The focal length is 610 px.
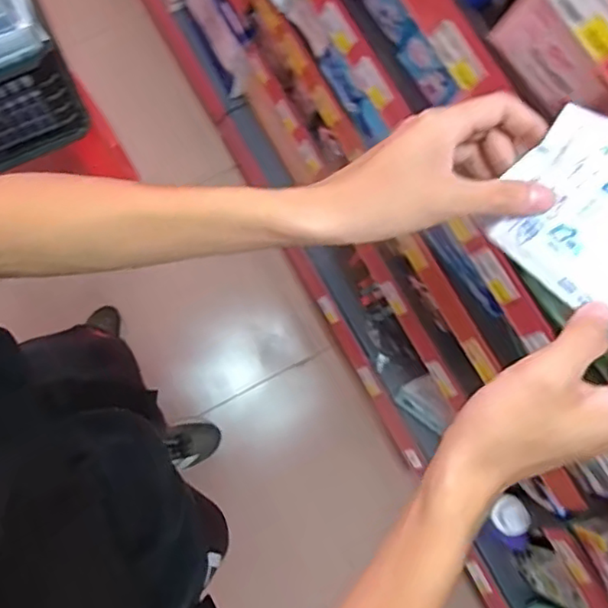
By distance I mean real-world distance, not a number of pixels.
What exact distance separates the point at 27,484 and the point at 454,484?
239mm

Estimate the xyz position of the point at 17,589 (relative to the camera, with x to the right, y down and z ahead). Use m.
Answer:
(-0.146, 0.142, 0.304)

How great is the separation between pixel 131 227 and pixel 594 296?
26.1 cm

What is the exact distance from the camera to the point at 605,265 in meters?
0.342

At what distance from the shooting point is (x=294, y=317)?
4.892ft

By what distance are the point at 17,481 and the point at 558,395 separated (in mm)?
294

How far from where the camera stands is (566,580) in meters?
1.169

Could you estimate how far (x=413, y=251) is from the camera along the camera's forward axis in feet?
3.197

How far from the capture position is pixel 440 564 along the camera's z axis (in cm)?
34.0

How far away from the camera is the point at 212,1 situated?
1.211 meters

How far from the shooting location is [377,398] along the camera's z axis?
4.400 ft

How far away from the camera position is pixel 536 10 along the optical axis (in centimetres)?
46.8

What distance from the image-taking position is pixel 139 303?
1536 mm

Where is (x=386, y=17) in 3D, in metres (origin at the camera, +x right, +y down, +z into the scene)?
(0.089, -0.324, 0.669)

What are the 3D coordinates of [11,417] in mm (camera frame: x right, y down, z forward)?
(-184, 70, 366)

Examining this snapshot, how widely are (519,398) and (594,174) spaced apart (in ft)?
0.402

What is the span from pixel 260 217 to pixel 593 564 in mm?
813

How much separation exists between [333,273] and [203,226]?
3.280ft
